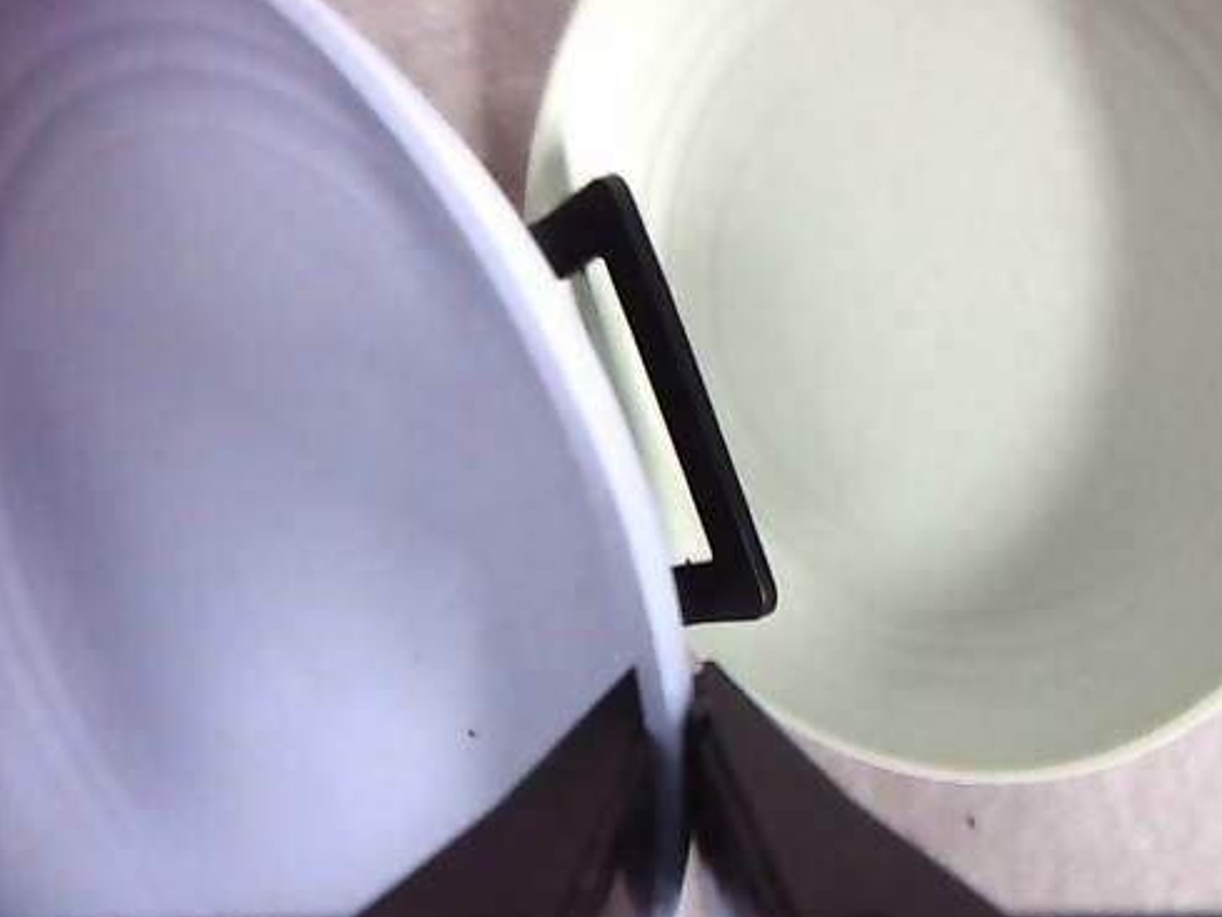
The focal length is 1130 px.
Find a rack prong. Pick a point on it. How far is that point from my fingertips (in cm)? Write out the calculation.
Where the fingertips would meet: at (682, 743), depth ≈ 12.3 cm
Rack prong: at (668, 406), depth ≈ 26.3 cm
Forward = object depth - fingertip depth = 26.3 - 12.3 = 14.0 cm
Right of the fingertips ≈ -0.2 cm
Down from the fingertips ≈ -4.5 cm
Straight-line distance = sqrt(forward^2 + right^2 + down^2) = sqrt(14.0^2 + (-0.2)^2 + (-4.5)^2) = 14.7 cm
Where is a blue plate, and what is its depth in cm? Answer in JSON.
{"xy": [233, 473], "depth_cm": 17.3}
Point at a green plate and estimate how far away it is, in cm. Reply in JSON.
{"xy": [1005, 296], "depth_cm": 23.9}
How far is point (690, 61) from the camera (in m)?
0.26
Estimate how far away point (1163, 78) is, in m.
0.21
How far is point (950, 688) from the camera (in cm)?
25.4
